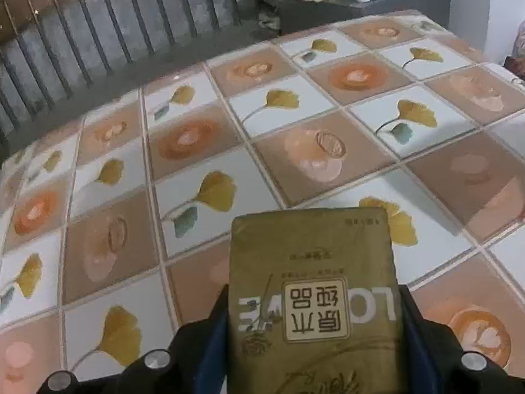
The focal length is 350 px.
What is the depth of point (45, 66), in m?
1.539
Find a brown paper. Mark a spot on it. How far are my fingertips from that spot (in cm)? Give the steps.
Where the fingertips would meet: at (309, 301), depth: about 13.1 cm
Brown paper: at (314, 303), depth: about 9.9 cm
Ahead = object depth - fingertip depth = 9.9 - 13.1 = -3.2 cm
Right of the fingertips: about 0.2 cm
Down from the fingertips: about -0.8 cm
Distance = sqrt(ahead^2 + right^2 + down^2) = sqrt((-3.2)^2 + 0.2^2 + (-0.8)^2) = 3.3 cm
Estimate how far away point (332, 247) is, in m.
0.108
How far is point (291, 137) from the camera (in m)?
0.317
